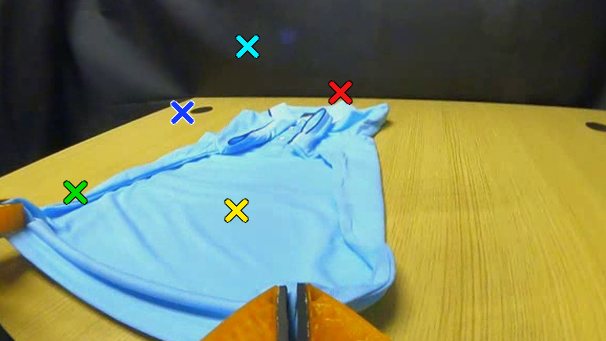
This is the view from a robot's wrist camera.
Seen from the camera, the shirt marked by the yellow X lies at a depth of 32.2cm.
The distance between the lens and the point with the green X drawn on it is 37.8cm.
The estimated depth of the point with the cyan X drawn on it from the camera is 74.5cm.
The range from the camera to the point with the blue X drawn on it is 73.9cm.
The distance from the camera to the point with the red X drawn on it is 74.3cm.
